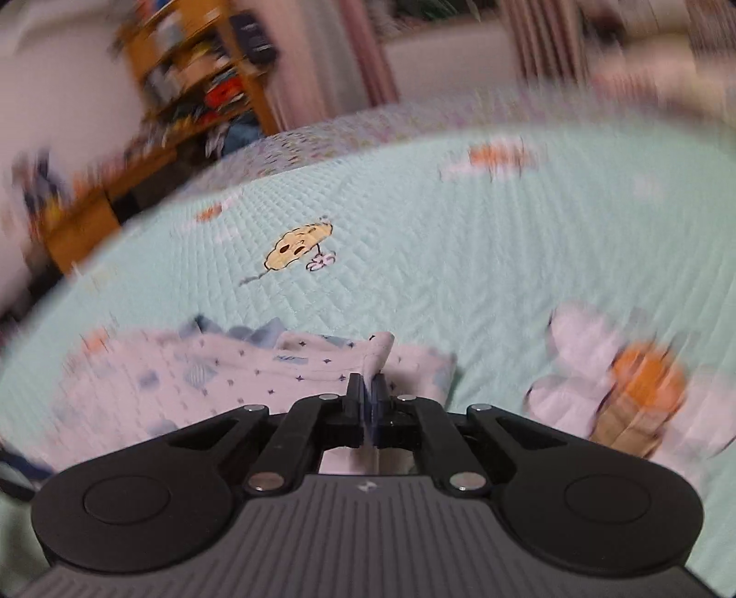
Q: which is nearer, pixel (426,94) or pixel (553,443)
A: Pixel (553,443)
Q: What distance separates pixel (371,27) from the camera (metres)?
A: Approximately 1.725 meters
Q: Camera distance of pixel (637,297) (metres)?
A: Approximately 0.200 meters
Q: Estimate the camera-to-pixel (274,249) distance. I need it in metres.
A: Approximately 0.433 meters
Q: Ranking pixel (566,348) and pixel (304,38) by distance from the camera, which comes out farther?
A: Pixel (304,38)
